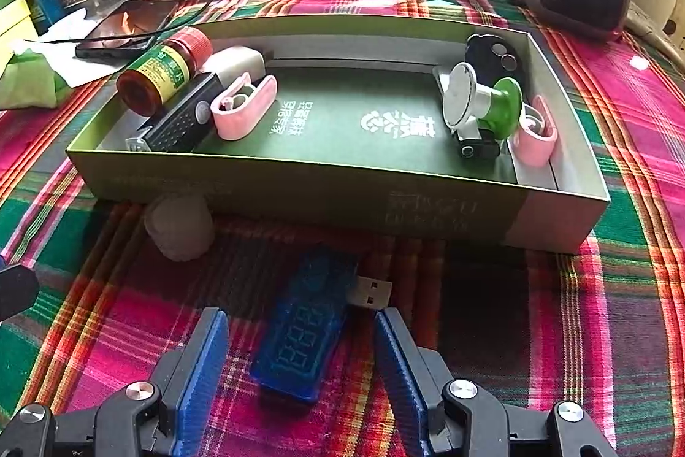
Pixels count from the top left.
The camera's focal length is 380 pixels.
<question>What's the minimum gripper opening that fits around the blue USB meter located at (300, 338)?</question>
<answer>About 2.2 centimeters</answer>
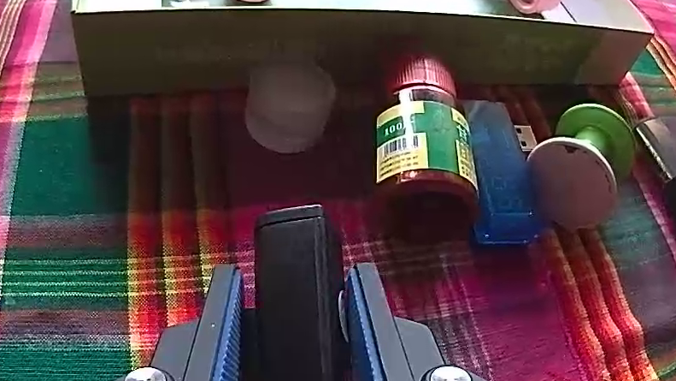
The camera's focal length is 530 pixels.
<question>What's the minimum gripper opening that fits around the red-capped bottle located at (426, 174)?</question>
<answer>About 2.7 centimeters</answer>
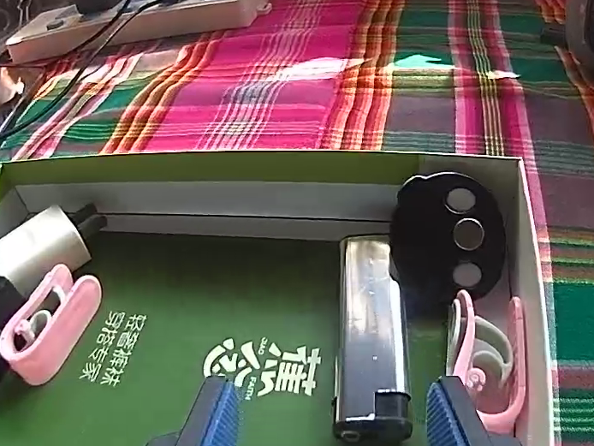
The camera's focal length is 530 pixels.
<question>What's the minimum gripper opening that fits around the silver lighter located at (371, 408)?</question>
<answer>About 2.0 centimeters</answer>
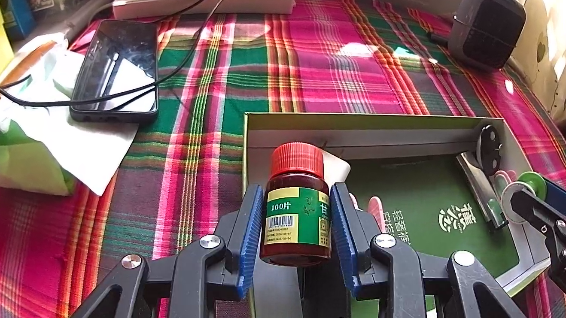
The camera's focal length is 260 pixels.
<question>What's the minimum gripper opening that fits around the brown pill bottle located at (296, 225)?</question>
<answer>About 2.7 centimeters</answer>
